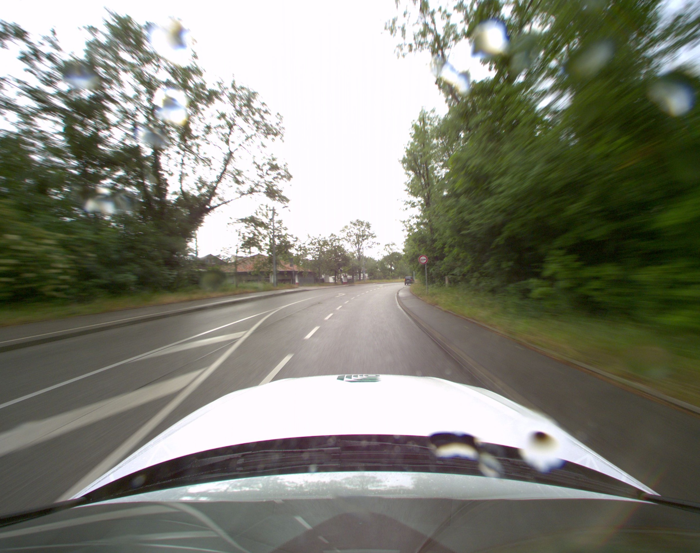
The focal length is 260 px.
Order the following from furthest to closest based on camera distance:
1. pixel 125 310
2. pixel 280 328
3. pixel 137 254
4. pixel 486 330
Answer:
1. pixel 137 254
2. pixel 125 310
3. pixel 280 328
4. pixel 486 330

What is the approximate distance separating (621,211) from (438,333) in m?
4.97

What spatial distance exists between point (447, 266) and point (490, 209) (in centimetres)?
1083

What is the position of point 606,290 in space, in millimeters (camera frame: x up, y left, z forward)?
(-310, -5113, 5322)

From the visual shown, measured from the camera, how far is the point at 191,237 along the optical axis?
18543 millimetres

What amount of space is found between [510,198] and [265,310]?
998cm

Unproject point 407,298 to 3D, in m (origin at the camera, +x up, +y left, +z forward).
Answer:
(-1.56, -3.44, 17.27)

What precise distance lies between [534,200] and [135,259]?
17.1 meters

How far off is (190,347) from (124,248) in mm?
11128

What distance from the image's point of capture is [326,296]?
2003cm

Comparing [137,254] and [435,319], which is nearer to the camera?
[435,319]

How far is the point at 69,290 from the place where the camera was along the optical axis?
34.5 ft

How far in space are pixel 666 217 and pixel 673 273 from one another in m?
1.08

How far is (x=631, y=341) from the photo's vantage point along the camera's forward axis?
3.82 metres

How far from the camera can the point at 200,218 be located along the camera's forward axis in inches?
734

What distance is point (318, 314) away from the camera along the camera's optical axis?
10.7 meters

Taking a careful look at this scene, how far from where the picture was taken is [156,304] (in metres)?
12.9

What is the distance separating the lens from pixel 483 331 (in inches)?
246

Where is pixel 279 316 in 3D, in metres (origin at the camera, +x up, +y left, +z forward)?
(-1.56, 2.87, 9.95)

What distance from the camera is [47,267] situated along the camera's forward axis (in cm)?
963

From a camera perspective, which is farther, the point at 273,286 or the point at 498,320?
the point at 273,286

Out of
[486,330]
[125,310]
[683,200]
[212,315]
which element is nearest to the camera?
[683,200]

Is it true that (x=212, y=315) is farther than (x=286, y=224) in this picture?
No
